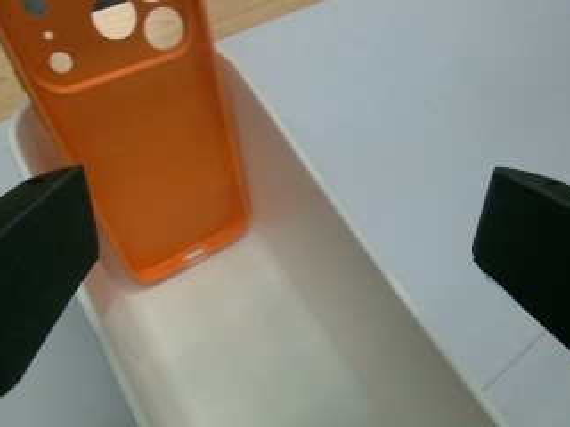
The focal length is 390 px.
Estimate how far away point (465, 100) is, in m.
0.306
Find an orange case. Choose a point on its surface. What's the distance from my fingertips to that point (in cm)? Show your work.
Where the fingertips would meet: pixel (277, 197), depth ≈ 10.8 cm
Orange case: pixel (130, 104), depth ≈ 16.6 cm
Forward = object depth − fingertip depth = 16.6 − 10.8 = 5.8 cm
Right of the fingertips ≈ -6.0 cm
Down from the fingertips ≈ -4.3 cm
Distance = √(forward² + right² + down²) = √(5.8² + (-6.0)² + (-4.3)²) = 9.4 cm
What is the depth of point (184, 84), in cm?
17.3
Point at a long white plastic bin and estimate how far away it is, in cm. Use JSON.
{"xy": [276, 340], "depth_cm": 21.2}
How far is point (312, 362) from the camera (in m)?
0.209
